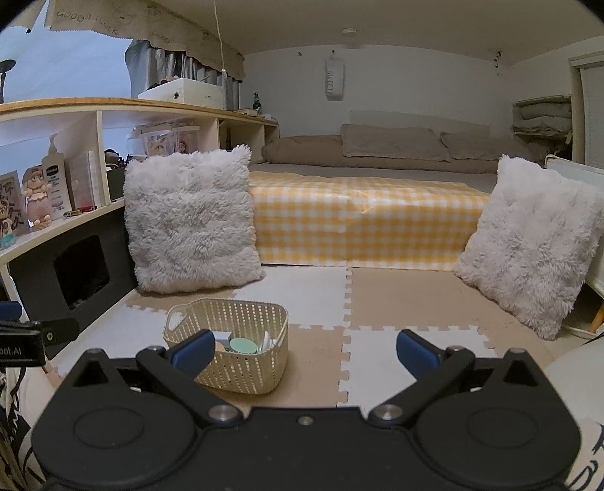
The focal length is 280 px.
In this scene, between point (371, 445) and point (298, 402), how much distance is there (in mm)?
374

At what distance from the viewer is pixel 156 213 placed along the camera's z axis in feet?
2.008

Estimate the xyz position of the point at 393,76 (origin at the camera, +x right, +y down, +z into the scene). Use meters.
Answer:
(0.639, -1.394, 1.718)

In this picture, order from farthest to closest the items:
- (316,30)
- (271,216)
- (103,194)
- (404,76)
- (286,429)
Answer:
(404,76) > (316,30) > (271,216) > (103,194) > (286,429)

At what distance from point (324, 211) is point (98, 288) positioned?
64.5 centimetres

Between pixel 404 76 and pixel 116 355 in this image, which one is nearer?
pixel 116 355

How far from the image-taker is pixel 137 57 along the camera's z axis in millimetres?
869

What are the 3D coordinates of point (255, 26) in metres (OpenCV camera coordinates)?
(-0.351, -1.539, 1.339)

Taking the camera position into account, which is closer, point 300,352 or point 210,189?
point 300,352

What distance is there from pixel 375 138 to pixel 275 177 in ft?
3.581

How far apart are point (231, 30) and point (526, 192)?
6.241 ft

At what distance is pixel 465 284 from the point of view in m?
0.674

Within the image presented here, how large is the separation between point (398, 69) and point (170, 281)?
6.876ft

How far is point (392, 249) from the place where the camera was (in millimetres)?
762

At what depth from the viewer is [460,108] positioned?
5.672 ft

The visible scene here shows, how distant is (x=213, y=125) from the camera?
3.573 ft

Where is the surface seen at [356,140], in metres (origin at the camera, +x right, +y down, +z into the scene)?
(0.321, -0.806, 1.741)

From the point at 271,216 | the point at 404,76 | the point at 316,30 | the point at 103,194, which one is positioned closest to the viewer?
the point at 103,194

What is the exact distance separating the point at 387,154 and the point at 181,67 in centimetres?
134.4

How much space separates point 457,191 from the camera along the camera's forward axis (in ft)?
2.440

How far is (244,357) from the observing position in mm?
346

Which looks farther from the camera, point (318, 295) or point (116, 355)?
point (318, 295)

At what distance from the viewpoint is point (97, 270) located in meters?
0.576
